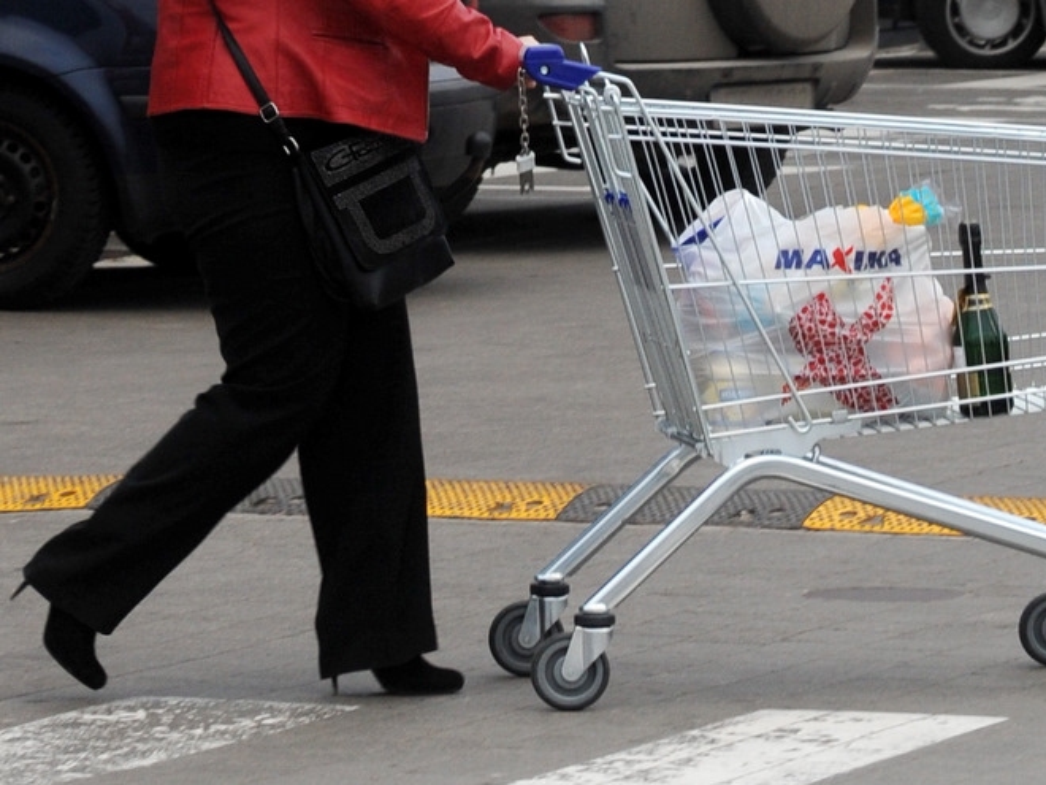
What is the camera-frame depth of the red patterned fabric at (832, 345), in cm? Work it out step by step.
Opposite edges: (886, 279), (885, 410)
True size across the view ≈ 24.2 cm
Apparent size = sqrt((886 - 885)^2 + (410 - 279)^2) = 131 px
Focal length ≈ 5560 px
Depth = focal length * true size / apparent size = 5560 * 24.2 / 131 = 1027.1 cm
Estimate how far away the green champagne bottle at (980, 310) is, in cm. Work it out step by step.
Opposite edges: (969, 222), (987, 418)
True size across the view ≈ 37.0 cm
Apparent size = sqrt((987 - 969)^2 + (418 - 222)^2) = 197 px
Depth = focal length * true size / apparent size = 5560 * 37.0 / 197 = 1044.3 cm
